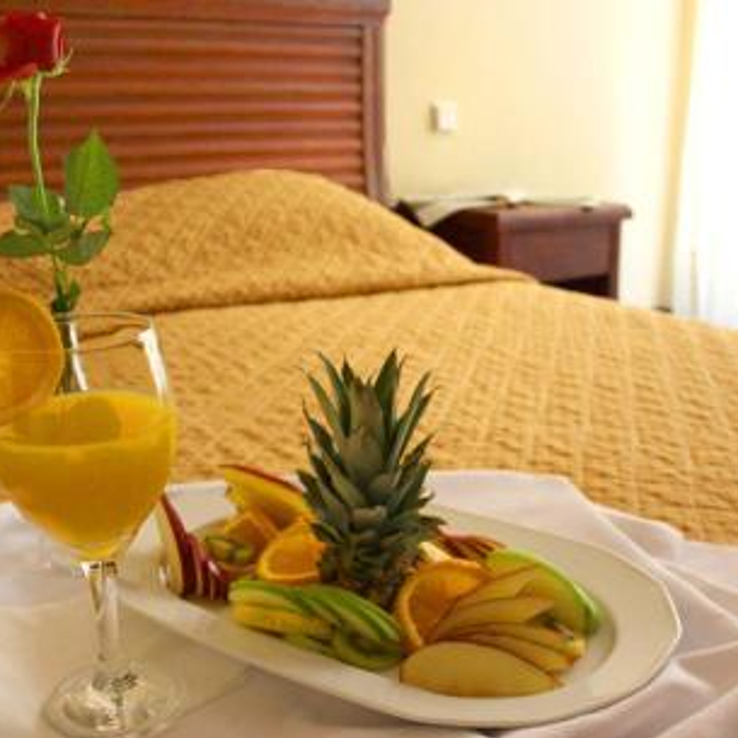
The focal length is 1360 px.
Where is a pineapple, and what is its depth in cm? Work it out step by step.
Pixel: (369, 480)
Opposite edges: (344, 361), (376, 603)
Span in the image = √((376 - 344)² + (603 - 361)²) = 244 px
Actual span ≈ 11.7 cm
Depth = focal length × actual span / span in the image = 1360 × 11.7 / 244 = 65.2 cm
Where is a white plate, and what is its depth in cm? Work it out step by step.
Pixel: (385, 693)
Opposite edges: (124, 601), (671, 649)
Span in the image = √((671 - 124)² + (649 - 601)²) = 549 px
Actual span ≈ 25.5 cm
Depth = focal length × actual span / span in the image = 1360 × 25.5 / 549 = 63.2 cm
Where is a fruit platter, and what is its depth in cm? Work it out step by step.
Pixel: (398, 579)
Opposite edges: (156, 511), (664, 656)
Span in the image = √((664 - 156)² + (656 - 511)²) = 528 px
Actual span ≈ 25.2 cm
Depth = focal length × actual span / span in the image = 1360 × 25.2 / 528 = 64.9 cm
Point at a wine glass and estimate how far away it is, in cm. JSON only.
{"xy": [90, 489], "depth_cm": 60.4}
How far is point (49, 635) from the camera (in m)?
0.671
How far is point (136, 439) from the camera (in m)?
0.609
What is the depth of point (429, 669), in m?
0.604
